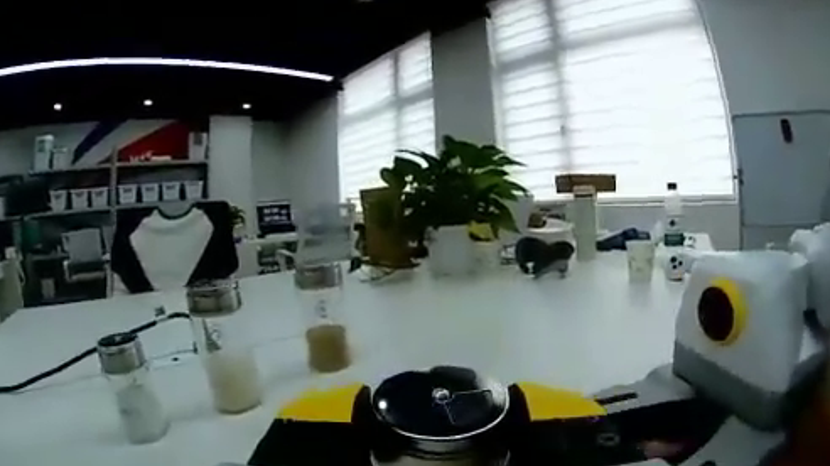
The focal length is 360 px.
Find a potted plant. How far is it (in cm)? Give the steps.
Location: (459, 186)
Edge pixels: (403, 226), (509, 179)
Size in the image = sqrt((509 - 403)^2 + (226 - 179)^2) = 116 px
Physical size ≈ 29.5 cm
Distance from the camera = focal length * physical size / size in the image = 360 * 29.5 / 116 = 91.6 cm
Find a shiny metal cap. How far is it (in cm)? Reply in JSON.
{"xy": [314, 276], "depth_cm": 36.2}
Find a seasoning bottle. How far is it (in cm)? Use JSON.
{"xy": [226, 358], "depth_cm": 25.8}
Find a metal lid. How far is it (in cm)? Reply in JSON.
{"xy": [208, 299], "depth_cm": 25.2}
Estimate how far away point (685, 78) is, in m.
1.650
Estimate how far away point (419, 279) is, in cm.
90.3
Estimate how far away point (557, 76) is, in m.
2.272
